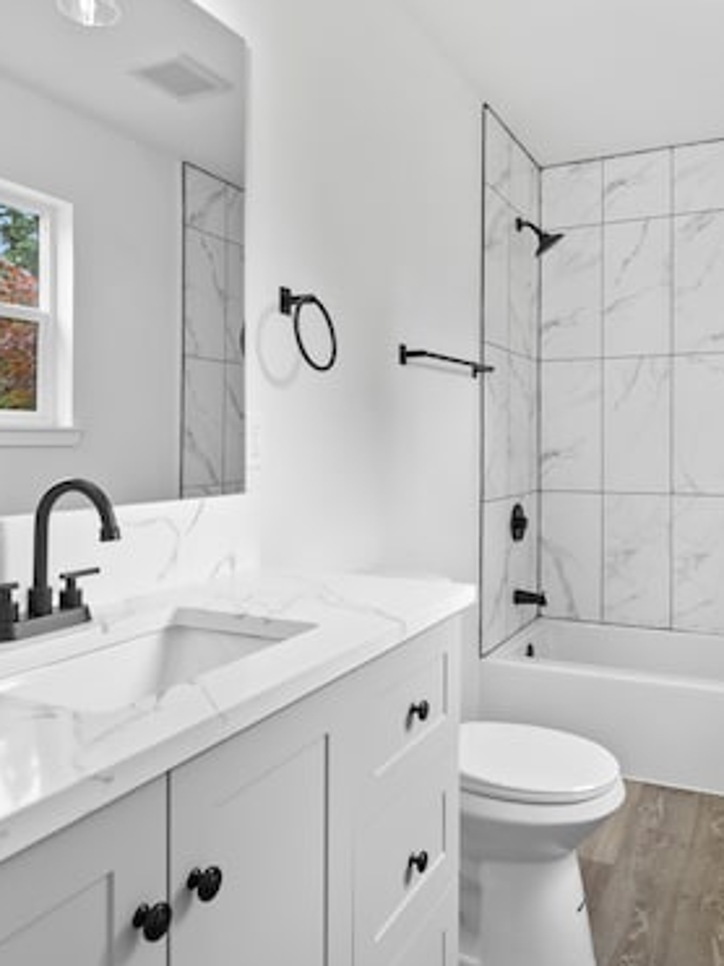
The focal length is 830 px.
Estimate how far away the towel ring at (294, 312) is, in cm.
194.3
